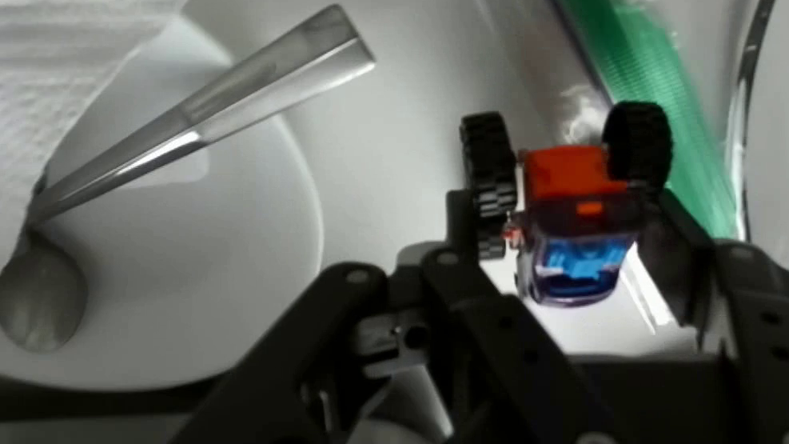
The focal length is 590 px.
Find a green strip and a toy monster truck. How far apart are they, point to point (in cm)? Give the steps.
Green strip: pixel (647, 85), depth ≈ 17.5 cm
Toy monster truck: pixel (567, 212), depth ≈ 14.4 cm
Offset across the image ≈ 4.6 cm
Depth offset = 17.5 − 14.4 = 3.1 cm
Distance = √(offset across the image² + depth offset²) = √(4.6² + 3.1²) = 5.5 cm
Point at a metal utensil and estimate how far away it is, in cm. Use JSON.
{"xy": [256, 91], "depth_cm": 16.3}
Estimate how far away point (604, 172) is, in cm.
15.0
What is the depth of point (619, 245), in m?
0.147
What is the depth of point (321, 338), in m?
0.098
